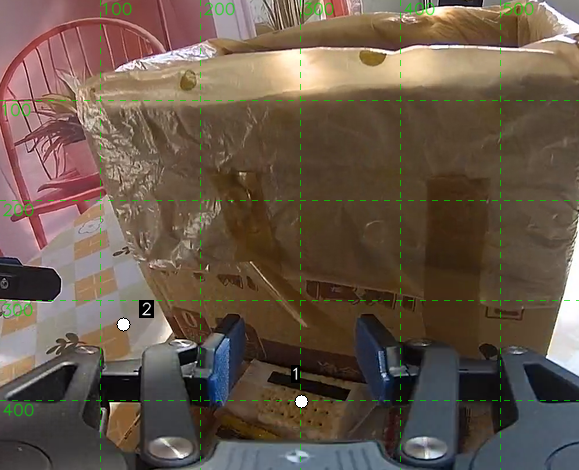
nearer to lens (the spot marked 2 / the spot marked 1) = The spot marked 1
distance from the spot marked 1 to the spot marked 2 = 8.6 in
